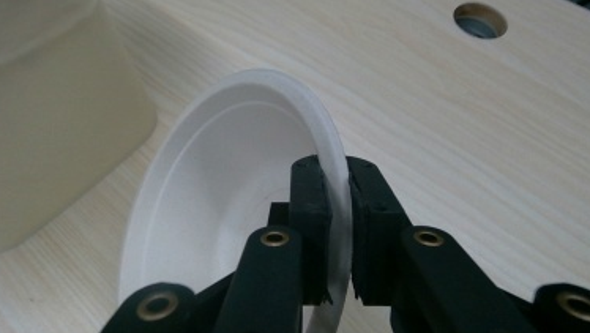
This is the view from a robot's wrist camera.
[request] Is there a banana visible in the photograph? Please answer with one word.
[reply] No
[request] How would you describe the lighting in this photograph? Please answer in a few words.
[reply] Rather dim and muted.
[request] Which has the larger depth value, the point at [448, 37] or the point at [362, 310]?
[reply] The point at [448, 37].
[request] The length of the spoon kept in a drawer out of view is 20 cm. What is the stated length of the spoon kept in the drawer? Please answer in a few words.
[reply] 20 cm
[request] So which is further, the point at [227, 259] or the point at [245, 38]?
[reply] The point at [245, 38].
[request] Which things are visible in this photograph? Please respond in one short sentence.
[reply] A white bowl held by a black gripper, a pale translucent object and a light wood-grain surface with a round hole are visible.
